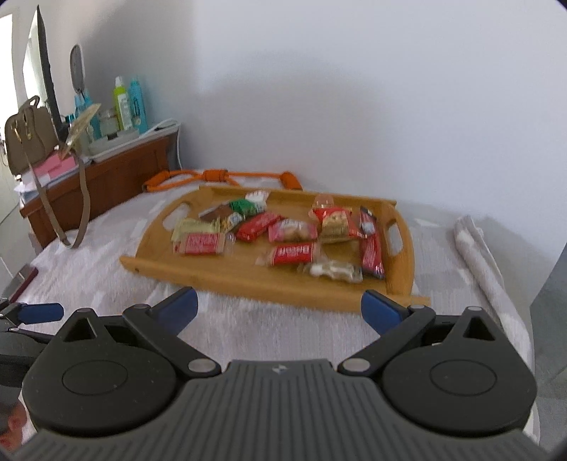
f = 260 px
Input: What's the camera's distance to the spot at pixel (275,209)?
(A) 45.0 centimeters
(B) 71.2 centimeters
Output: A
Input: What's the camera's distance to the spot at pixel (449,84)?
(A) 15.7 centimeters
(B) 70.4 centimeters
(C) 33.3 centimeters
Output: C
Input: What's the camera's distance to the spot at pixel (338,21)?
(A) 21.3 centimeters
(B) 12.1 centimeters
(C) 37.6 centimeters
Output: C
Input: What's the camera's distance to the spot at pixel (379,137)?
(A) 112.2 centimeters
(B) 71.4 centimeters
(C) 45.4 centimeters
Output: C
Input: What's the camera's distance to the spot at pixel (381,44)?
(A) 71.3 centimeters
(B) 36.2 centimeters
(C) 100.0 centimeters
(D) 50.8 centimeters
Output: B
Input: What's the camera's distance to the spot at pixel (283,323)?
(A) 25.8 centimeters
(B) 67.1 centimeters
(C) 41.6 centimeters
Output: A
